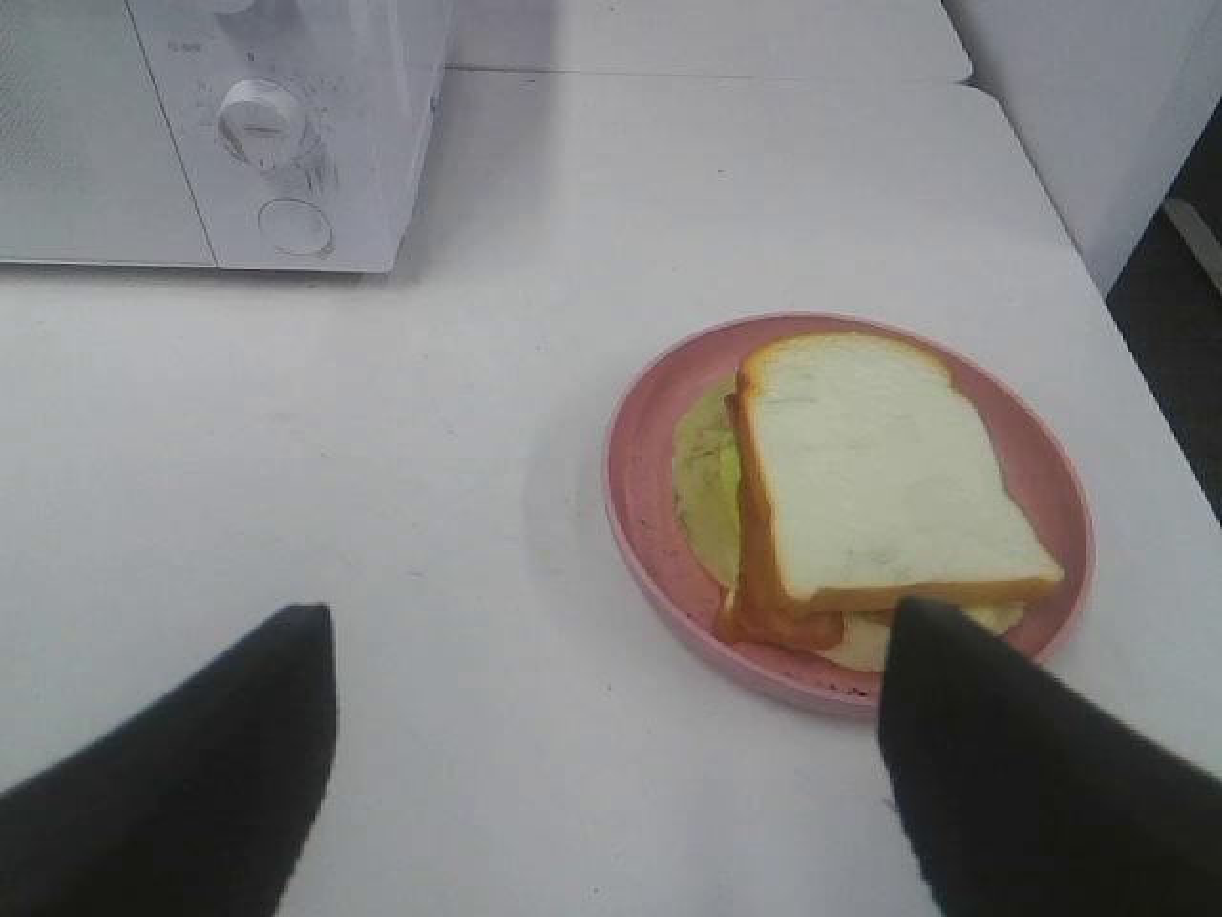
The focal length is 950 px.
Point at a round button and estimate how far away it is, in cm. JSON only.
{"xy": [294, 228], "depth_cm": 49.2}
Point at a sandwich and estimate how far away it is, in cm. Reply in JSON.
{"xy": [842, 488], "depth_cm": 38.0}
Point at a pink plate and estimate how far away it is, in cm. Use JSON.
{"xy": [1041, 478], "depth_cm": 42.7}
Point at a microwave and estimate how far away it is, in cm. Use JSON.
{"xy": [249, 134], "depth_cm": 43.3}
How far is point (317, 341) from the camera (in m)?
0.502
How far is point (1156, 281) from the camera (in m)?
1.769
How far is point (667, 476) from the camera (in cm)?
43.2
